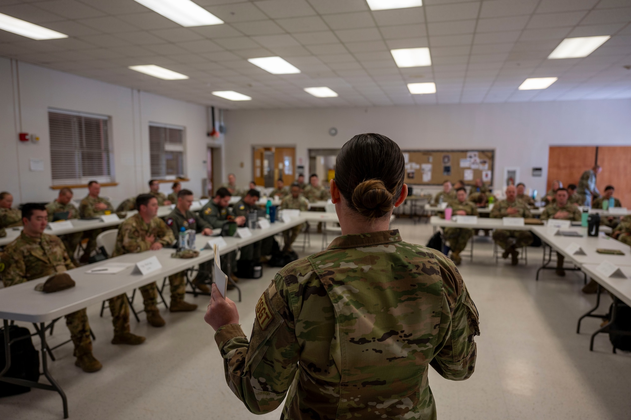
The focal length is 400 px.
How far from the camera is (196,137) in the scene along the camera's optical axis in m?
11.5

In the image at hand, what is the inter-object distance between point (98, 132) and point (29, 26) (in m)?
3.58

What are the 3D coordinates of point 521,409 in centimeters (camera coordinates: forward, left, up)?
(259, -134, -129)

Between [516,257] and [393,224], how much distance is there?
3.34 meters

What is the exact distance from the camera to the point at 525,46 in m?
5.44

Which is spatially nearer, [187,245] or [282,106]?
[187,245]

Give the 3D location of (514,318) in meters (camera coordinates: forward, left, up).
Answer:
(4.12, -2.06, -1.12)

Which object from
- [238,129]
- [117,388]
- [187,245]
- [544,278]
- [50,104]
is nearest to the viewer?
[117,388]

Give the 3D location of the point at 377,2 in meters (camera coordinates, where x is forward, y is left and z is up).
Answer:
(4.06, -0.63, 2.11)

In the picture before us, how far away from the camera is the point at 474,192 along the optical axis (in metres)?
8.91

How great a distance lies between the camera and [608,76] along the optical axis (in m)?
7.20

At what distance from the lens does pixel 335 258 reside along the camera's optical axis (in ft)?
3.09

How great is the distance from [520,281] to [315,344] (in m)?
5.34

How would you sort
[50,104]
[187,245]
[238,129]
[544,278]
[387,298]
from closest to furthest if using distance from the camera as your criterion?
[387,298], [187,245], [544,278], [50,104], [238,129]

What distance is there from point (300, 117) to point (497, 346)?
9.61 m

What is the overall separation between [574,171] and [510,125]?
6.58 feet

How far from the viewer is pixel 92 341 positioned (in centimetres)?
352

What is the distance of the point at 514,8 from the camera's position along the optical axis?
4.12 metres

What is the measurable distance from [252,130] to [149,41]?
23.0 ft

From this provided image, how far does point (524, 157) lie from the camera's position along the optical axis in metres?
10.5

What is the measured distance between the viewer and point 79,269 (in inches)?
124

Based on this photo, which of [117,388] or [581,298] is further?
[581,298]

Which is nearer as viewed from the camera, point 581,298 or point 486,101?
point 581,298
